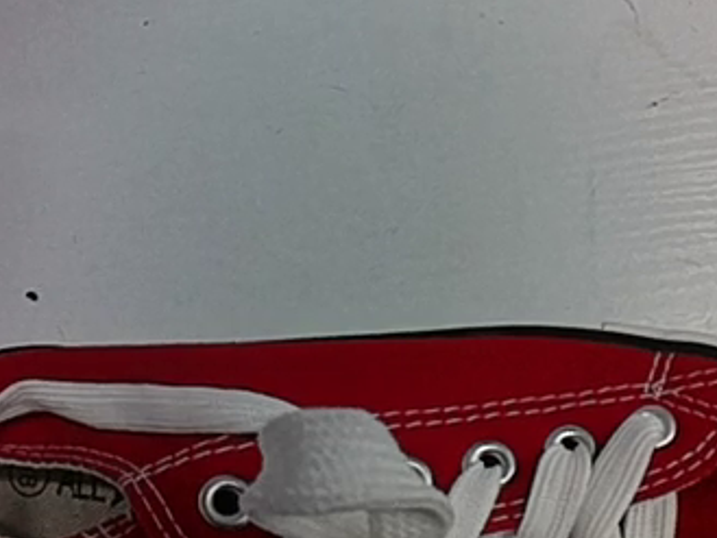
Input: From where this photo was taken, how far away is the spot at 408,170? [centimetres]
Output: 20.4
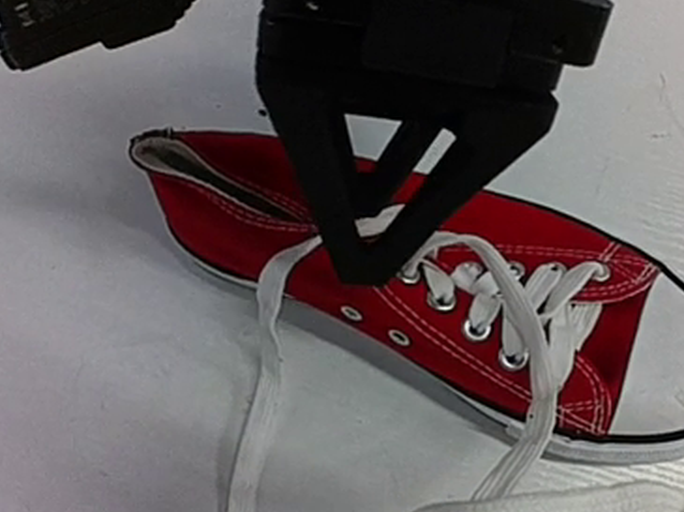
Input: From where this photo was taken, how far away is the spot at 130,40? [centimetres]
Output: 15.2
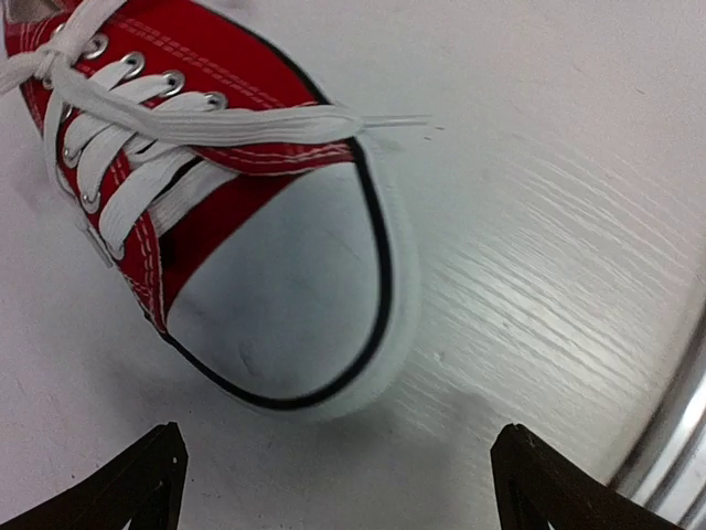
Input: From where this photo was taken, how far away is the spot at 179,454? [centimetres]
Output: 9.0
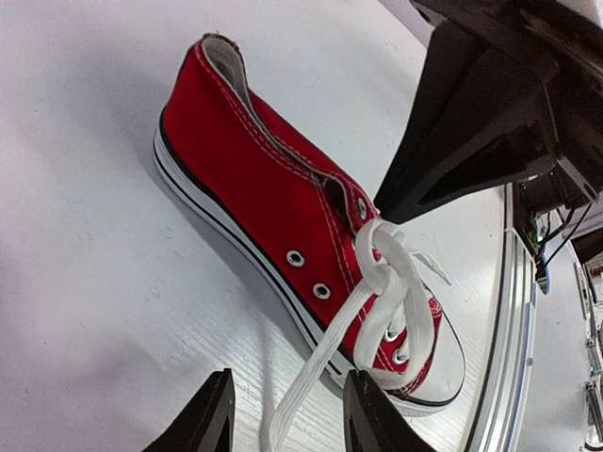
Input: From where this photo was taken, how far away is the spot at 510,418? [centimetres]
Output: 23.8
